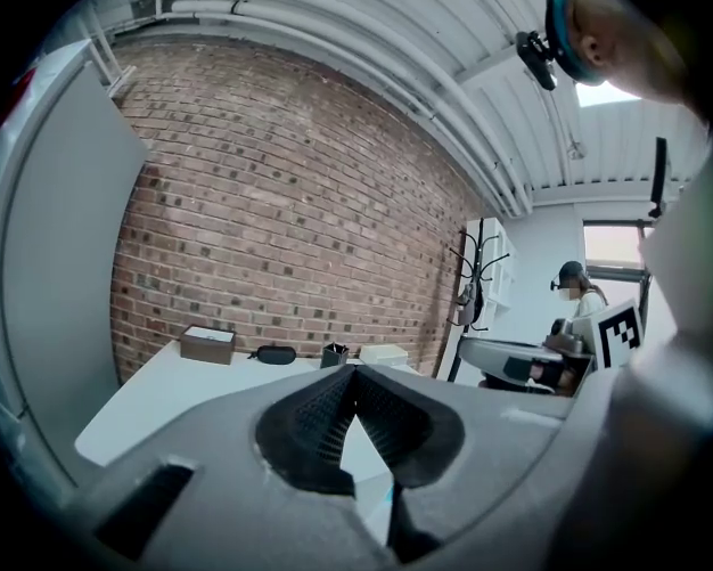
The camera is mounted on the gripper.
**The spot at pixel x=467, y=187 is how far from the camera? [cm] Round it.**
~145 centimeters.

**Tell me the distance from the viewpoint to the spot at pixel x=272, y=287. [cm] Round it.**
~72 centimeters.

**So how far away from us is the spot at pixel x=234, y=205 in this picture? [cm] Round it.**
~59 centimeters.

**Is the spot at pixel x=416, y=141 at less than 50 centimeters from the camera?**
Nope.

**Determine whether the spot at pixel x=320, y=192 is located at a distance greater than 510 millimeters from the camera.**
Yep.

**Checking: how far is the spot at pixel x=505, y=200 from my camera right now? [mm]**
~1616 millimeters.

